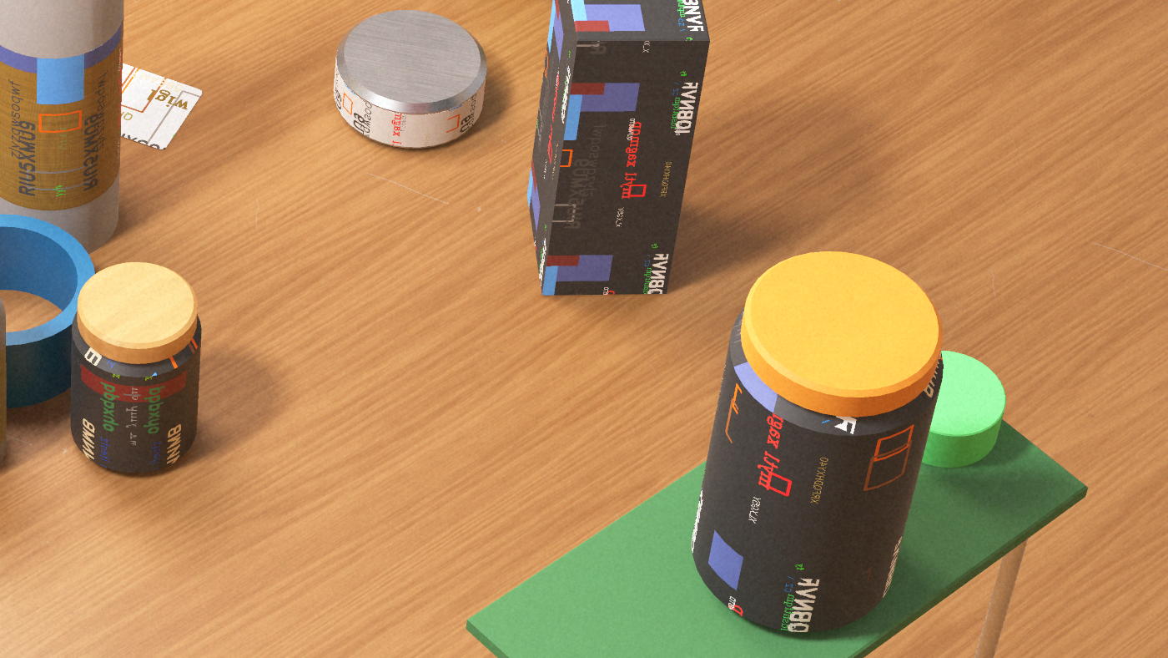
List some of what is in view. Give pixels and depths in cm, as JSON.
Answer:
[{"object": "can", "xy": [410, 78], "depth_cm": 218.8}]

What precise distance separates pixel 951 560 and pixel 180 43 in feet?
2.542

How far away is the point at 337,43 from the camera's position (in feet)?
7.392

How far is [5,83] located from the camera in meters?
2.022

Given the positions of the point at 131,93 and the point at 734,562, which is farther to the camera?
the point at 131,93

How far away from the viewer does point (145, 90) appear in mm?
2209

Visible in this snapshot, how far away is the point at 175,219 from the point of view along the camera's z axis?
7.031ft

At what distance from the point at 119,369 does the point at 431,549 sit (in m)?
0.185

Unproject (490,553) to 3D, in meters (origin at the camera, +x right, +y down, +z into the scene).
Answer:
(-0.048, 0.115, 2.003)

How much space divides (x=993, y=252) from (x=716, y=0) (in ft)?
0.806

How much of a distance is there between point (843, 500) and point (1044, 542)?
0.550 metres

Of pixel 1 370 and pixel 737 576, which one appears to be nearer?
pixel 737 576

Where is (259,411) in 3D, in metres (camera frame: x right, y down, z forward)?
(-0.170, 0.043, 2.053)

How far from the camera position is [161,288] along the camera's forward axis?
6.465ft

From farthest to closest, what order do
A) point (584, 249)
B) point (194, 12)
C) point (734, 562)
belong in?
point (194, 12)
point (584, 249)
point (734, 562)

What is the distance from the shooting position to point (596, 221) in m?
2.094

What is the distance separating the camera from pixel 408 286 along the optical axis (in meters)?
2.126

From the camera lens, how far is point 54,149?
2.049 metres
